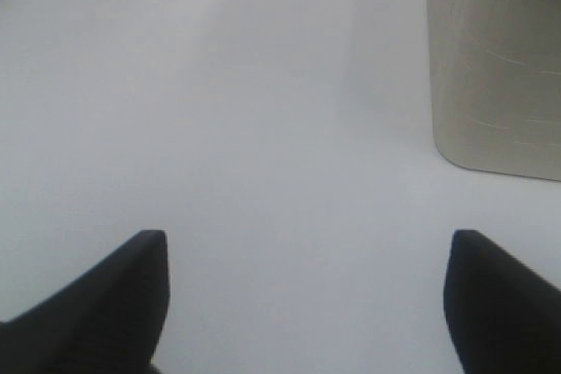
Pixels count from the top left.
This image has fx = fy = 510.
What's the approach-axis offset to the beige basket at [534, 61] from the fingertips?
Options: 13.0 cm | 22.7 cm
22.7 cm
left shift needed to align gripper with the beige basket?
Options: No | Yes
No
